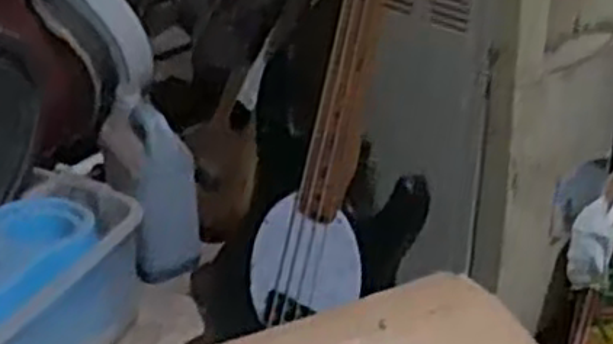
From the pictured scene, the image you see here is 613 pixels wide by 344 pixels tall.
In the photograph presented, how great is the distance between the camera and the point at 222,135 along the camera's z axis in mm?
1762

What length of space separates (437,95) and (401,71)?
62 mm

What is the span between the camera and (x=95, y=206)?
1.53 m

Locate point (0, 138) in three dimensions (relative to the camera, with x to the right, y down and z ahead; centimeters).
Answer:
(-44.8, -4.9, 141.0)

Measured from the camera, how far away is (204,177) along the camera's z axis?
1707mm

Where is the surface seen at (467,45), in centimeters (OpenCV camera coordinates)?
(21.8, -17.1, 127.8)

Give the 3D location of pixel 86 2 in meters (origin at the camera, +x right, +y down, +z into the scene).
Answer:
(-0.401, -0.310, 1.756)

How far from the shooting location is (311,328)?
0.96 metres

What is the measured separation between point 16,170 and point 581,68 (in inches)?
34.49

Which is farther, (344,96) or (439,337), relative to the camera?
(344,96)

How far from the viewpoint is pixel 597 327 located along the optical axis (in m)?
1.39

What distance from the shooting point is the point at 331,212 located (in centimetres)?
119.9

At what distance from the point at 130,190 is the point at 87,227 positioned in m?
0.13

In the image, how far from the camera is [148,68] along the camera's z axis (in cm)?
185.2

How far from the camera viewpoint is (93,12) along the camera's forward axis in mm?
1762

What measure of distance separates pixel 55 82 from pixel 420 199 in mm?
837

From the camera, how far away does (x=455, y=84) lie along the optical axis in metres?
1.31

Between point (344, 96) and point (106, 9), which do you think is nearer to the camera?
point (344, 96)

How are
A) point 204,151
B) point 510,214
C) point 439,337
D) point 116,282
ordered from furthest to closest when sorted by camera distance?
point 204,151 > point 116,282 > point 510,214 > point 439,337

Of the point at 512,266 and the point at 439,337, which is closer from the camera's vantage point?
the point at 439,337

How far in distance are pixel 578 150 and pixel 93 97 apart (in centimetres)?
87.8

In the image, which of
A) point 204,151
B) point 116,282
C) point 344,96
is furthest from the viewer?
point 204,151

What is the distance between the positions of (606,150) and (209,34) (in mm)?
822
